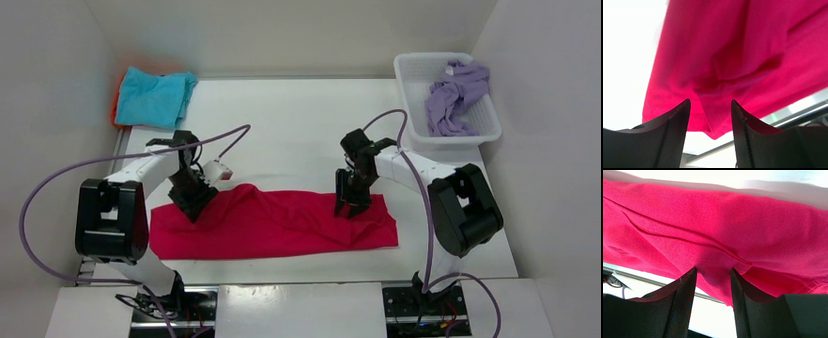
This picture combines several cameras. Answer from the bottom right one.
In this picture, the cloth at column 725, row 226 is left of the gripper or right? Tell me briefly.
My answer: right.
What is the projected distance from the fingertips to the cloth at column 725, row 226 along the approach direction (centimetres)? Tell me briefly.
0.6 cm or so.
